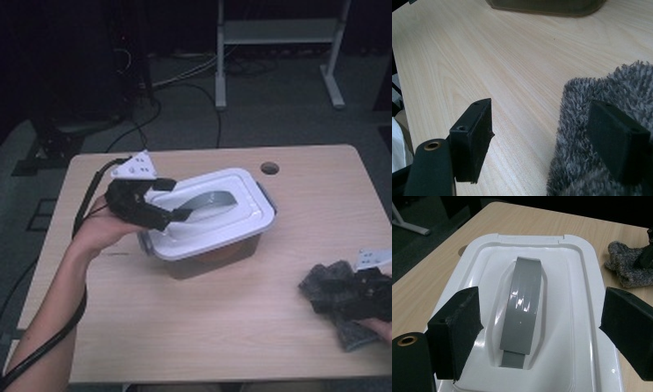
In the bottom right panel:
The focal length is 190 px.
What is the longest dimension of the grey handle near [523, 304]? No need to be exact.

Approx. 10 cm

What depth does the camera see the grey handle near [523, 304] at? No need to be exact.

Approx. 15 cm

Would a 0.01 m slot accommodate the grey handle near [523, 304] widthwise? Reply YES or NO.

NO

